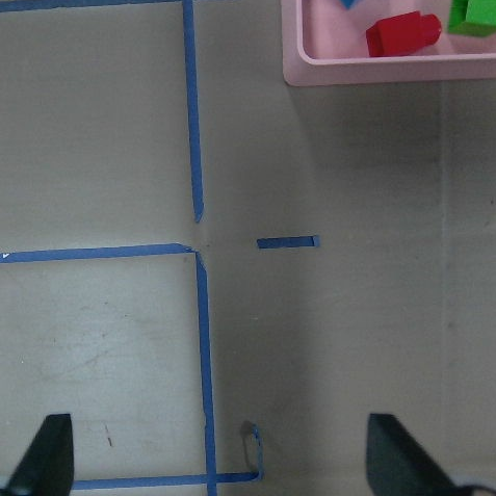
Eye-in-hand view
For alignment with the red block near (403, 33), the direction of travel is right.
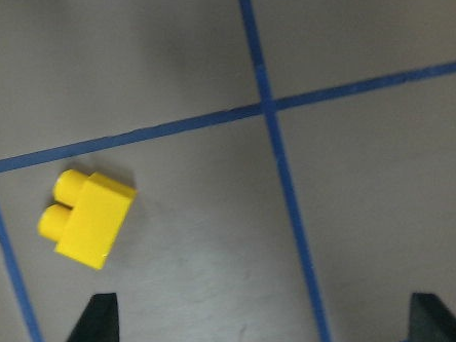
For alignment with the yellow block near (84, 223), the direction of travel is left.
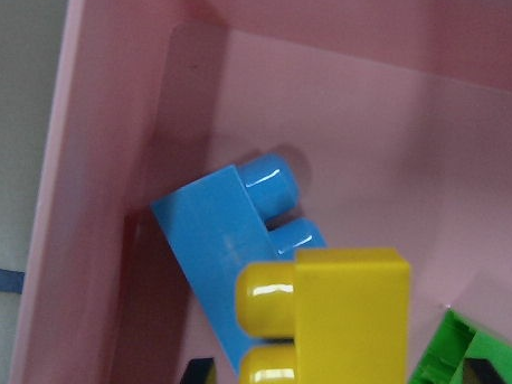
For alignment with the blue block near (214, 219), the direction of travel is left.
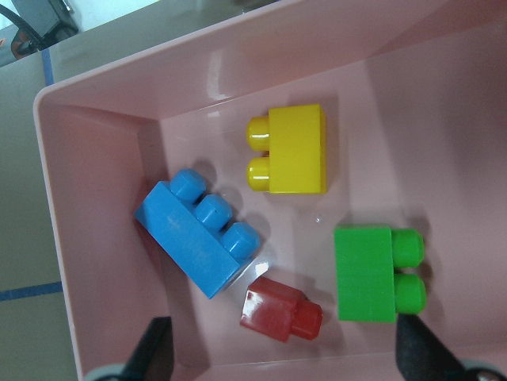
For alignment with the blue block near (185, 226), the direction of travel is left.
